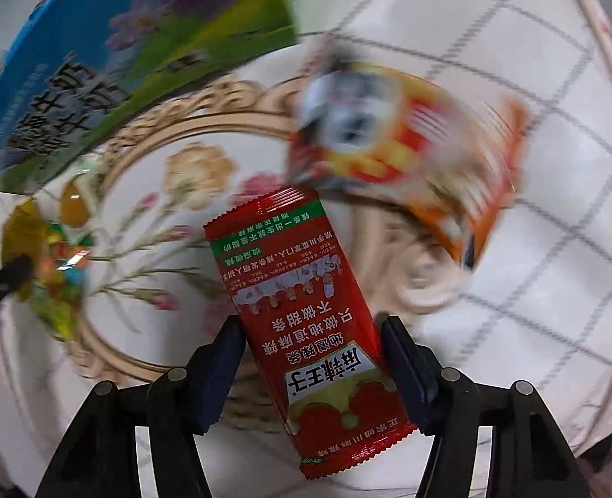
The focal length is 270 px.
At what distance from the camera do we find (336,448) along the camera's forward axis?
0.080m

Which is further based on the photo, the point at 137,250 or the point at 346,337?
the point at 137,250

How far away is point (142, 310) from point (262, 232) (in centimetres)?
8.3

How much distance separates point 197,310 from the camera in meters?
0.116

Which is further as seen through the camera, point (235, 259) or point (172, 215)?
point (172, 215)

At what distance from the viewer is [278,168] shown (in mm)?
116

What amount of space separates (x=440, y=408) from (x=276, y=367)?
2.32 inches

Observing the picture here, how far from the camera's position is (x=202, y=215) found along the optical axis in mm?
121

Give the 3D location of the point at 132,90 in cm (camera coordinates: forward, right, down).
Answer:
(12.9, -11.7, -10.6)

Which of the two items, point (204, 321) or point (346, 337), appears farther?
point (204, 321)

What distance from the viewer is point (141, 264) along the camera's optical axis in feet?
0.410

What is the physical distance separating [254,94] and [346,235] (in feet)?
0.276

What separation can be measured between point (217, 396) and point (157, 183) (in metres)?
0.113

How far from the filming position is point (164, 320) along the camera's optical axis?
0.385ft

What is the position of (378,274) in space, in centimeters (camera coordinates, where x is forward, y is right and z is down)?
(10.4, 2.9, 1.0)

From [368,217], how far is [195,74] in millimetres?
134

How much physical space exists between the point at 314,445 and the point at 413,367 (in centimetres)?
4.9

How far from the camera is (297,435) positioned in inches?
3.27

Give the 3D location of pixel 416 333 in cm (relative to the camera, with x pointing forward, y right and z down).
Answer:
(10.1, 4.5, 3.5)

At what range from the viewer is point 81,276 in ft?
0.447

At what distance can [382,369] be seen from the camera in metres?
0.088
